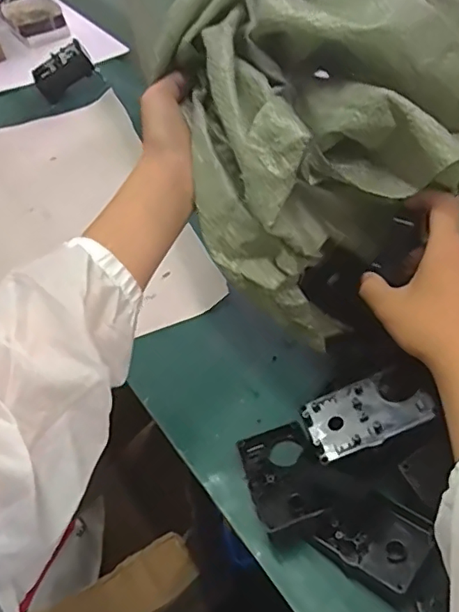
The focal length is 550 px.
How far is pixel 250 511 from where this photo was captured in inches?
17.49

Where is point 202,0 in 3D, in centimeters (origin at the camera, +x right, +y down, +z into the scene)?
(-2.0, -24.8, 46.8)

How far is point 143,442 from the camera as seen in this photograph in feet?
4.450

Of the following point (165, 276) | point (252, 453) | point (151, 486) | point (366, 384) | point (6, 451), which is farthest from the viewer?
point (151, 486)

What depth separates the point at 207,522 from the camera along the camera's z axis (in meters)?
0.805

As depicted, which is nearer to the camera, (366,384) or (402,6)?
(402,6)

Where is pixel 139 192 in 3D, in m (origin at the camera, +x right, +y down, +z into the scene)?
(-0.073, -0.094, 0.472)

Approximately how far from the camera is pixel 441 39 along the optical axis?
0.389 m

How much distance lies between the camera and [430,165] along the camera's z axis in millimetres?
390

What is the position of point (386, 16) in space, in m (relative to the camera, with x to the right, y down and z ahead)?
(0.110, -0.200, 0.382)

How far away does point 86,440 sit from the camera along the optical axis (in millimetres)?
394

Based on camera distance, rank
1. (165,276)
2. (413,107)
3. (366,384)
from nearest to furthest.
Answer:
(413,107), (366,384), (165,276)

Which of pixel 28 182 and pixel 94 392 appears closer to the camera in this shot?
pixel 94 392

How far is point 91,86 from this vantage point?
41.05 inches

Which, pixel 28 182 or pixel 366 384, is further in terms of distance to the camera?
pixel 28 182

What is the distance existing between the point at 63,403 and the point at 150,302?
27.3 centimetres

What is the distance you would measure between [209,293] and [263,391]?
200mm

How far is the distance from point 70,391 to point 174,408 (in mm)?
171

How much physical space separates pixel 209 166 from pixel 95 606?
653mm

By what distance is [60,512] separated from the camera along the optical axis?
370mm

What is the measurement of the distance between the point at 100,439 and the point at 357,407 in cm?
19.6

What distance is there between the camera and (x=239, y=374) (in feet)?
1.819

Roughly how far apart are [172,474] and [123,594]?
0.533 m
